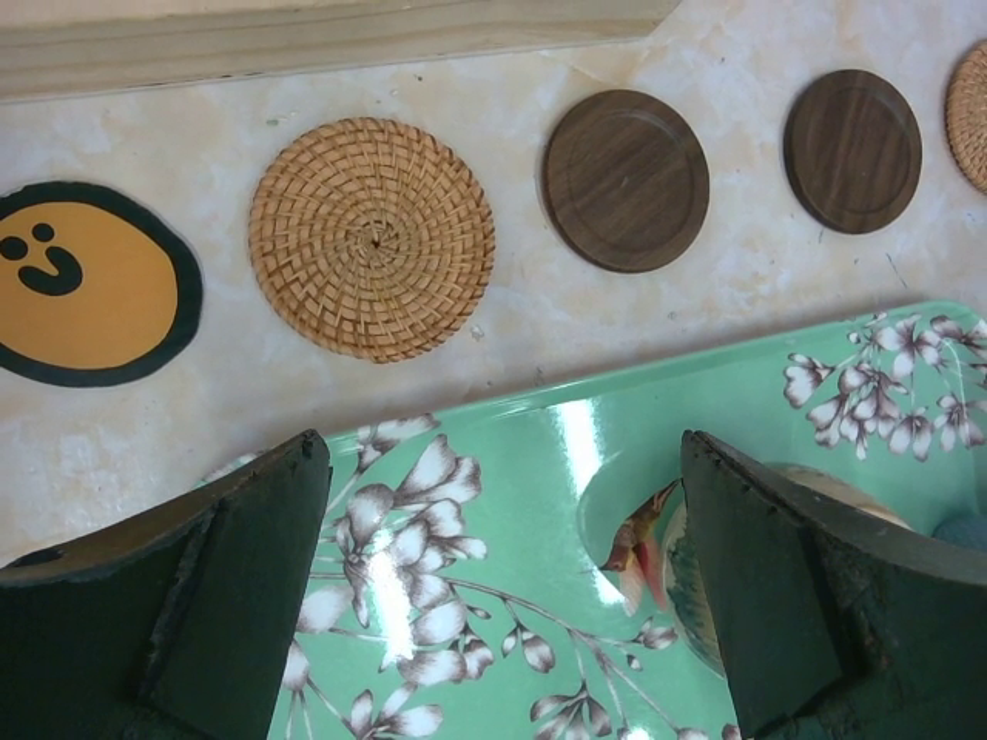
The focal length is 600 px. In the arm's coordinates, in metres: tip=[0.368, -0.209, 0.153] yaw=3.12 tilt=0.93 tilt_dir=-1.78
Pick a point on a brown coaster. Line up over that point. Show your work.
Brown coaster: at (625, 173)
Spot straight below the gripper: (439, 424)
Error right in the image ≈ 0.091 m
Error up in the image ≈ 0.122 m
Image right, in the arm's axes = (cos(yaw), sin(yaw)) = (cos(3.12), sin(3.12)) = (-1.000, 0.022)
Image up, in the arm's axes = (-sin(yaw), cos(yaw)) = (-0.022, -1.000)
Move = error right · image right + error up · image up = 0.091 · (-1.000, 0.022) + 0.122 · (-0.022, -1.000) = (-0.094, -0.120) m
Goal = tip + move = (0.368, -0.209) + (-0.094, -0.120) = (0.274, -0.329) m
Distance to move = √((-0.094)² + (-0.120)²) = 0.152 m
Lined up already (within 0.02 m)? 0.152 ≥ 0.02, so no
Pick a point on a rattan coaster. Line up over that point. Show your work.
Rattan coaster: at (372, 222)
Spot straight below the gripper: (439, 424)
Error right in the image ≈ -0.030 m
Error up in the image ≈ 0.089 m
Image right, in the arm's axes = (cos(yaw), sin(yaw)) = (cos(3.12), sin(3.12)) = (-1.000, 0.022)
Image up, in the arm's axes = (-sin(yaw), cos(yaw)) = (-0.022, -1.000)
Move = error right · image right + error up · image up = -0.030 · (-1.000, 0.022) + 0.089 · (-0.022, -1.000) = (0.028, -0.090) m
Goal = tip + move = (0.368, -0.209) + (0.028, -0.090) = (0.396, -0.299) m
Distance to move = √(0.028² + (-0.090)²) = 0.094 m
Lined up already (within 0.02 m)? 0.094 ≥ 0.02, so no
